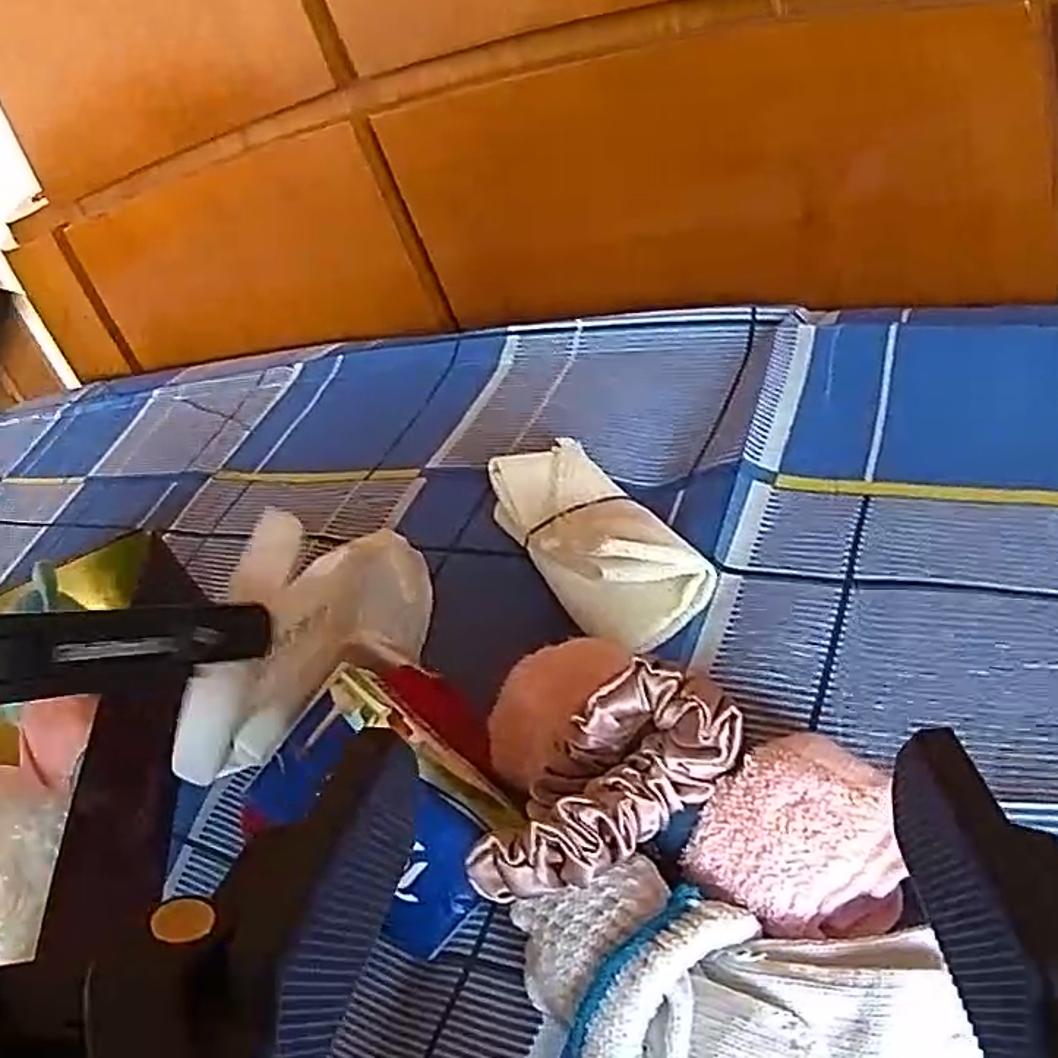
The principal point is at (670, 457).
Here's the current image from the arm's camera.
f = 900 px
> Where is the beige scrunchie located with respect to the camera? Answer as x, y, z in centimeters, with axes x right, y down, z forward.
0.0, 5.7, 20.6
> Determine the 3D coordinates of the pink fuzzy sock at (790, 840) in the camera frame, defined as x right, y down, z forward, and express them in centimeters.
3.2, 8.0, 19.9
